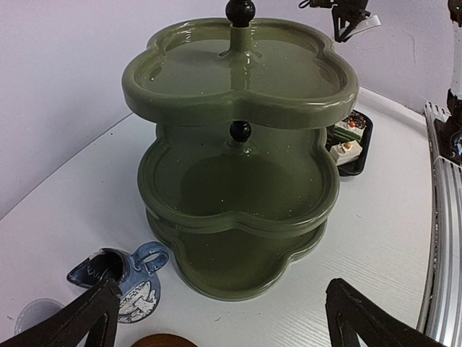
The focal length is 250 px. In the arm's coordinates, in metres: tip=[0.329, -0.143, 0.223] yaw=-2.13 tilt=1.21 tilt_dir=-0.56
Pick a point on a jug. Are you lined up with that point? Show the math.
Jug: pixel (123, 278)
Where the gripper would land if lowered straight down: (225, 338)
Offset right in the image ~ -0.107 m
Offset up in the image ~ 0.049 m
Image right, in the arm's axes = (cos(yaw), sin(yaw)) = (cos(-2.13), sin(-2.13)) = (-0.531, -0.848)
Image up, in the arm's axes = (-sin(yaw), cos(yaw)) = (0.848, -0.531)
Move = offset right * image right + offset up * image up = -0.107 * (-0.531, -0.848) + 0.049 * (0.848, -0.531) = (0.098, 0.065) m
Target = tip + move = (0.329, -0.143) + (0.098, 0.065) = (0.427, -0.078) m
Distance to move = sqrt(0.098**2 + 0.065**2) = 0.118 m
Lined up (within 0.02 m)? 0.118 >= 0.02, so no
